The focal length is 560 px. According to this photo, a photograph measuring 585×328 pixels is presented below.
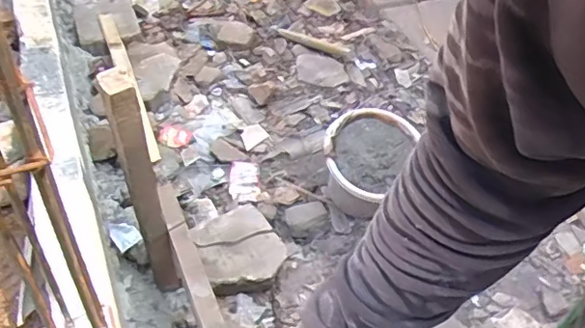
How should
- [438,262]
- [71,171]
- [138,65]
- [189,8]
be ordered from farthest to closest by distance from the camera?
1. [189,8]
2. [138,65]
3. [71,171]
4. [438,262]

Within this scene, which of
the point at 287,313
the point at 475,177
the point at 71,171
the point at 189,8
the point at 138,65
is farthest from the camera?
the point at 189,8

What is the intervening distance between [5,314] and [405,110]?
1218 mm

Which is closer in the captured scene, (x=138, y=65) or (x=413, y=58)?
(x=138, y=65)

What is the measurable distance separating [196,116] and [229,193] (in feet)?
0.97

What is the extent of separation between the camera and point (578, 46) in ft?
0.77

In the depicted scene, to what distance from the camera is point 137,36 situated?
166.5 centimetres

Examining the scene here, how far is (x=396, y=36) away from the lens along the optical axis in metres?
1.96

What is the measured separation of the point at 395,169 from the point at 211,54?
0.74 metres

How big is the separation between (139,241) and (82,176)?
322 mm

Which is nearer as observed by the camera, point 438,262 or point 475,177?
point 475,177

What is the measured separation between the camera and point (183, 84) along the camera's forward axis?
160.8 centimetres

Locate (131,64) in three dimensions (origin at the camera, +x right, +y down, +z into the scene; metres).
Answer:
(-0.465, -0.289, 1.607)

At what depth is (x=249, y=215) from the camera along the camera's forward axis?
1.26 metres

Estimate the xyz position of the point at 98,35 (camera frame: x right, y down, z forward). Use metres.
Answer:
(-0.556, -0.370, 1.597)

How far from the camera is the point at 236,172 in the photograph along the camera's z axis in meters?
1.43

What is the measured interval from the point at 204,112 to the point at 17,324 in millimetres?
887

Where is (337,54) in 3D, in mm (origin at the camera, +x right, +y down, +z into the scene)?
(147, -360, 1825)

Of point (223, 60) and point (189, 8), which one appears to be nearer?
point (223, 60)

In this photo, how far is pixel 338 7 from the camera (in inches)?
80.85

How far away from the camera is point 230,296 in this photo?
1.20m

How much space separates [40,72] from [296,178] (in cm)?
64.9

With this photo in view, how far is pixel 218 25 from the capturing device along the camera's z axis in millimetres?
1807
